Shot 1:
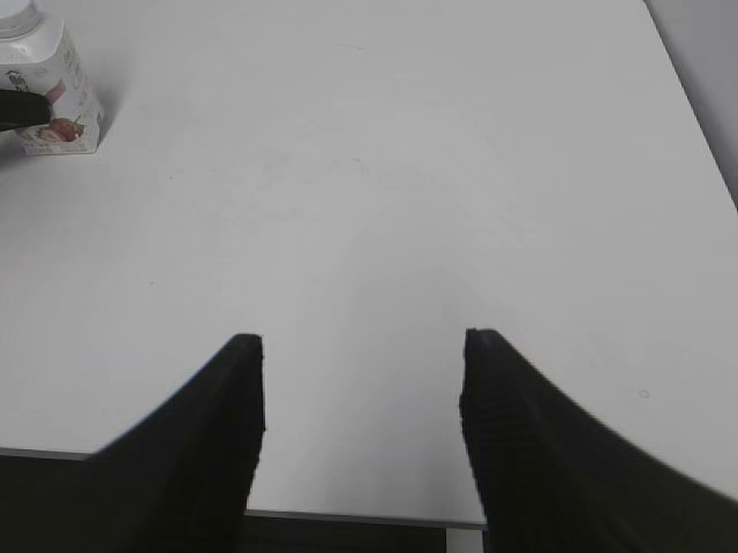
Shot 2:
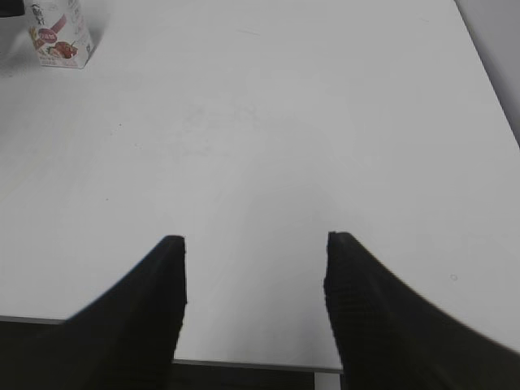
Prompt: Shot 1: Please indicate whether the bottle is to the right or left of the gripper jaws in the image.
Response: left

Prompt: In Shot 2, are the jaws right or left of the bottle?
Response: right

